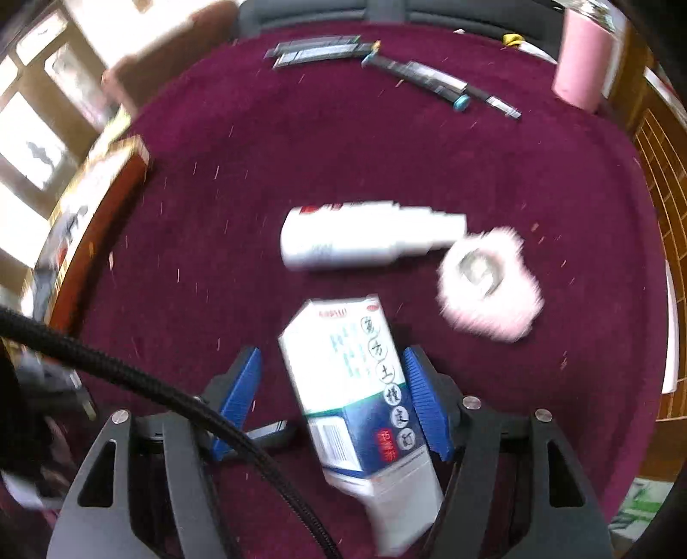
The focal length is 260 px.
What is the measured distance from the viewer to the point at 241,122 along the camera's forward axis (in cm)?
24.4

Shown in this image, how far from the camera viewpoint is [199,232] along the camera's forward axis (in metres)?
0.193

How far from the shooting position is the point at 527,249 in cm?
13.2

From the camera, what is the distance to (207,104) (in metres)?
0.295

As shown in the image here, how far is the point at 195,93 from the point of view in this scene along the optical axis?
335 millimetres

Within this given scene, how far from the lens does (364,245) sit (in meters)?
0.132

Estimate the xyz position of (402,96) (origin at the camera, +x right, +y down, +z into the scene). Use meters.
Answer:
(0.070, -0.182, 0.206)

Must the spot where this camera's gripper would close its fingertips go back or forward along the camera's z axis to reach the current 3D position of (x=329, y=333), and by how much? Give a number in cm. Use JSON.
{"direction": "back", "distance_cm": 3.3}

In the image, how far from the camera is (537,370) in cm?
10.7

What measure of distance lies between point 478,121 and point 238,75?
0.366 m

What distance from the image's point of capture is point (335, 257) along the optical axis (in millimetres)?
137

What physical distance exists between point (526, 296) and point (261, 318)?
0.480ft

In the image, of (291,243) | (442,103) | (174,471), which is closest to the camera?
(174,471)

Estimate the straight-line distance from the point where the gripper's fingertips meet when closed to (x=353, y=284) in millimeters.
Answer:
43

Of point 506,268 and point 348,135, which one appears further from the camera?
point 348,135

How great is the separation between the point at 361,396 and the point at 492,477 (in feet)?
0.180

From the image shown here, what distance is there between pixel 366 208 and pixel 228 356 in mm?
119

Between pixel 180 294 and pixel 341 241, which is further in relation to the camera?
pixel 180 294

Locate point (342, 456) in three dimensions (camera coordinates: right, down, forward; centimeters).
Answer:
(0.4, 6.5, 8.4)

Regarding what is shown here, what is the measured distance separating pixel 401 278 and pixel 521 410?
0.340ft

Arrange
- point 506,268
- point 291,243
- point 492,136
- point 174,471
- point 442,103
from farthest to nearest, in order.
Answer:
point 442,103
point 492,136
point 291,243
point 506,268
point 174,471

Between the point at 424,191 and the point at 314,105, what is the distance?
0.514ft

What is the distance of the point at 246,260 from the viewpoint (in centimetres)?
17.1

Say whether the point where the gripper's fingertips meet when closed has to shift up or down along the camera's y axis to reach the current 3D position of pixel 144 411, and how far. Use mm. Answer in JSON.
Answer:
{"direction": "down", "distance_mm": 61}

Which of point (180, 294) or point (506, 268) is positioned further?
point (180, 294)

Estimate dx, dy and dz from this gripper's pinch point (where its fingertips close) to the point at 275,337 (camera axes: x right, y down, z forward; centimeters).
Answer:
(-3.3, -0.5, 1.9)

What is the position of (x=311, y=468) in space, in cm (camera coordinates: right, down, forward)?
(-1.0, 9.9, 11.6)
